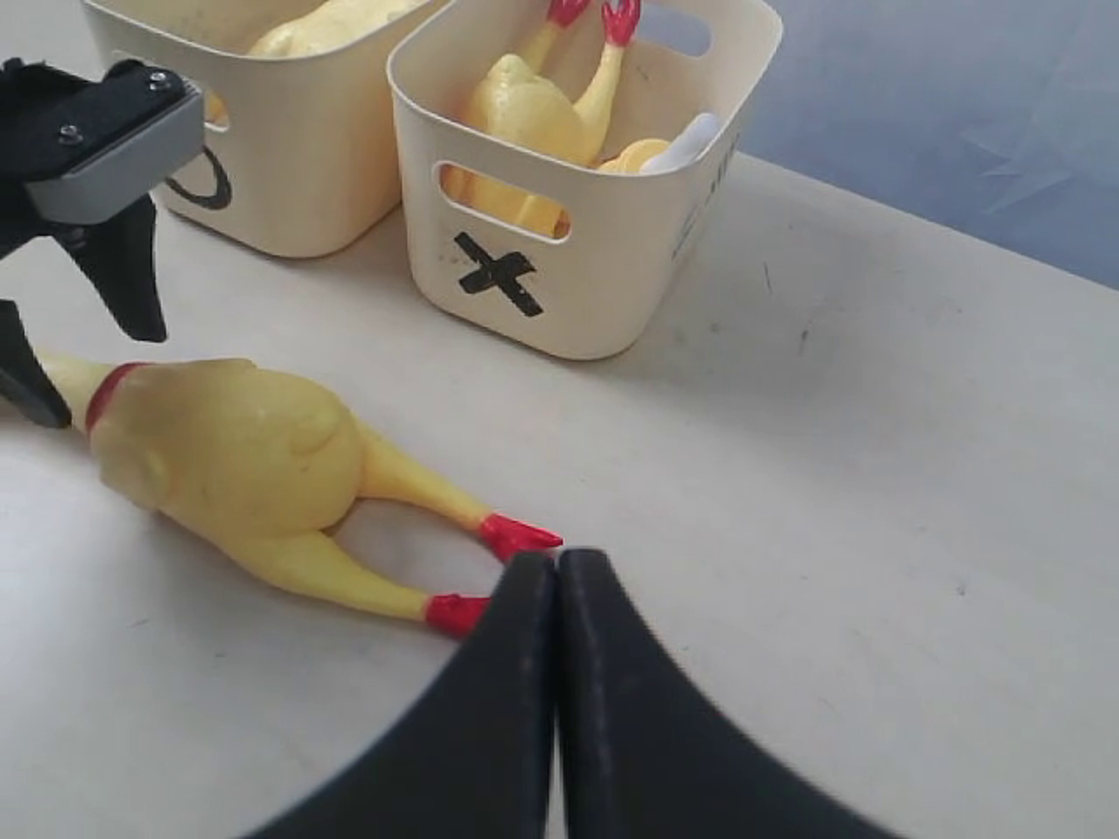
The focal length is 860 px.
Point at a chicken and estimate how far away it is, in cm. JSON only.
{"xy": [250, 455], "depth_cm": 37.3}
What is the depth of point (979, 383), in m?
0.549
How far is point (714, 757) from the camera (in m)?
0.069
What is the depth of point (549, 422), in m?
0.490
